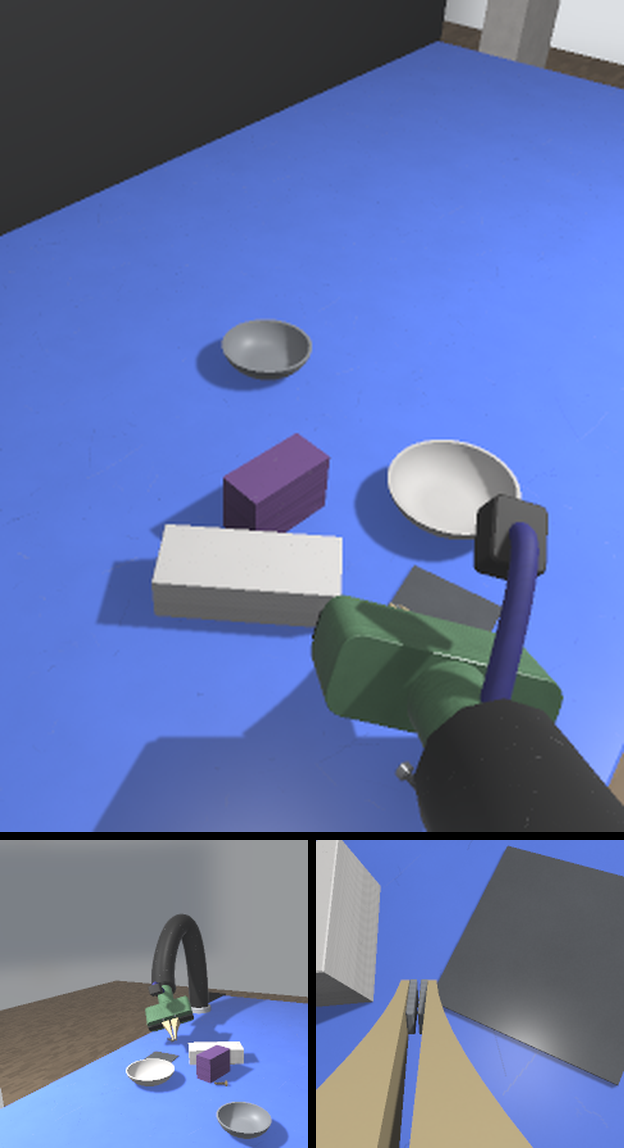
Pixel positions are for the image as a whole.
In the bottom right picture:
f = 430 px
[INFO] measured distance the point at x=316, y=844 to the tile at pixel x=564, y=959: 10.2 centimeters
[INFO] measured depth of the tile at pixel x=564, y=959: 16.0 centimeters
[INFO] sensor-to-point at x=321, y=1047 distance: 17.6 centimeters
